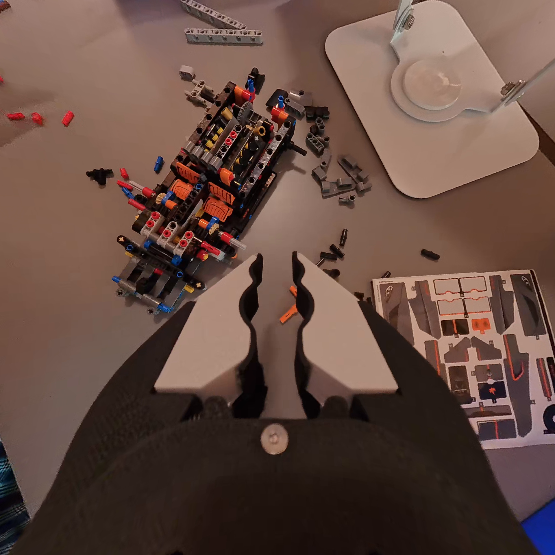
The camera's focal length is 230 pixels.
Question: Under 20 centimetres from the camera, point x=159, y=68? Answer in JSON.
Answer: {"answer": false}

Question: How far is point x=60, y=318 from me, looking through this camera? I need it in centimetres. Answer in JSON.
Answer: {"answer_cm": 21.3}

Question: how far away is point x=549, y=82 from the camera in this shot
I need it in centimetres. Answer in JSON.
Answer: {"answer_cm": 26.3}

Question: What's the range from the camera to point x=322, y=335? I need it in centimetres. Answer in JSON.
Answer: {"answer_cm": 7.9}

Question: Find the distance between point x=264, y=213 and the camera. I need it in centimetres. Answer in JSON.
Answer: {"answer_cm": 23.4}

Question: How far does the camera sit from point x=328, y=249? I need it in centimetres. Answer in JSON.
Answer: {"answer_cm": 22.8}

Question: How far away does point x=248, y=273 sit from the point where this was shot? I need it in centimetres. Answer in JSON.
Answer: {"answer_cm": 11.1}

